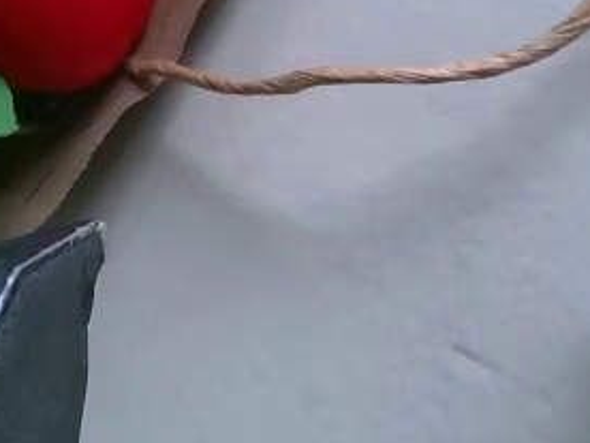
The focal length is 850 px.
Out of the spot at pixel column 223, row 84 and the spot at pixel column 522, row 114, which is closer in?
the spot at pixel column 522, row 114

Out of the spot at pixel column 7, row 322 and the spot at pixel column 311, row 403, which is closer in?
the spot at pixel column 7, row 322

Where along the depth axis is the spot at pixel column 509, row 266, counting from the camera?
12.7 centimeters

